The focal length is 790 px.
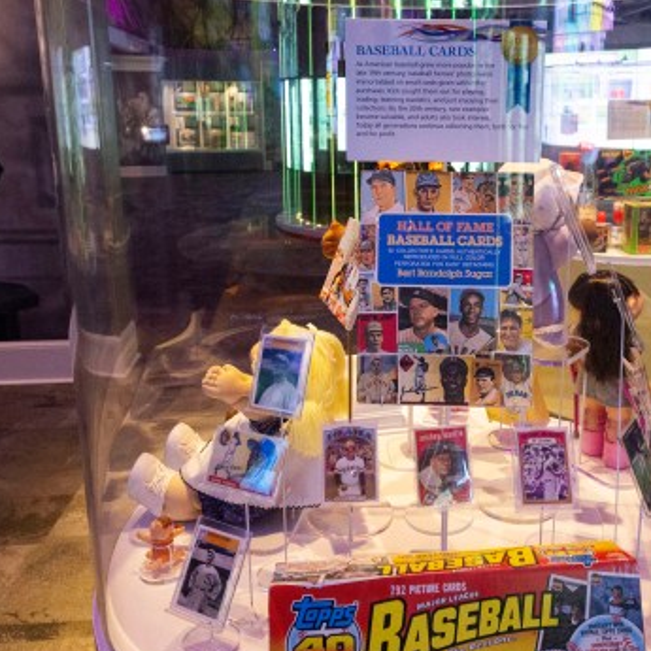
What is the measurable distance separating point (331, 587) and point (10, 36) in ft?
13.9

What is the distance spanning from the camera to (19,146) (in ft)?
15.1

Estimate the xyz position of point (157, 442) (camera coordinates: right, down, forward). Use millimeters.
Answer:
(-528, 367, 2629)

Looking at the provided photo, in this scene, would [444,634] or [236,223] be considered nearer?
[444,634]

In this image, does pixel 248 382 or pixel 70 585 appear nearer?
pixel 248 382

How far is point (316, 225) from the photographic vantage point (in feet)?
6.49

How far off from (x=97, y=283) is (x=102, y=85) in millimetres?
388

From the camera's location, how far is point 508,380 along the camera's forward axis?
1.28 m

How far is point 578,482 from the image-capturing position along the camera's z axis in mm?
1743

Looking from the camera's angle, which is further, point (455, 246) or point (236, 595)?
point (236, 595)

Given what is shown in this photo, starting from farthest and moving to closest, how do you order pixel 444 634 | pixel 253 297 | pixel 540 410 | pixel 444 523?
1. pixel 253 297
2. pixel 540 410
3. pixel 444 523
4. pixel 444 634

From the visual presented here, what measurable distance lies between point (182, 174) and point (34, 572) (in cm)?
170

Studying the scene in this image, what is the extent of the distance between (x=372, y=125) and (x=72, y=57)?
0.57 metres

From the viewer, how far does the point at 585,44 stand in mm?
1769

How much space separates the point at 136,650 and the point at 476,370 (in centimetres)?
70

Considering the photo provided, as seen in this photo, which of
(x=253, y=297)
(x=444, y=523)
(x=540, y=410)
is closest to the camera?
(x=444, y=523)

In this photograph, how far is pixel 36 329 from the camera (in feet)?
16.0

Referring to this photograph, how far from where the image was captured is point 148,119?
5.68 feet

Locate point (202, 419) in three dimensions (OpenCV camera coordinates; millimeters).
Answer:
(-420, 323, 2849)

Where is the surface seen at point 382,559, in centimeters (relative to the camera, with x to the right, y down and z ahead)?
(9, 34, 119)

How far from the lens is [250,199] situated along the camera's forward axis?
6.34 ft

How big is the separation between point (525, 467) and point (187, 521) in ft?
2.34

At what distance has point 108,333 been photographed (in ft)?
5.76
